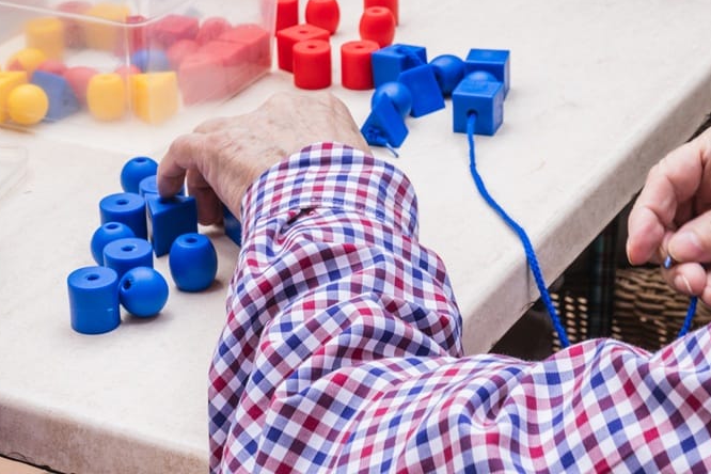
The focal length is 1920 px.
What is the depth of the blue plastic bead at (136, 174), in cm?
111.1
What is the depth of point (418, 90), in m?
1.219
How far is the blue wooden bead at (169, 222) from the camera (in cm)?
116.5
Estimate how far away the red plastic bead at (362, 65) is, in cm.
141.1
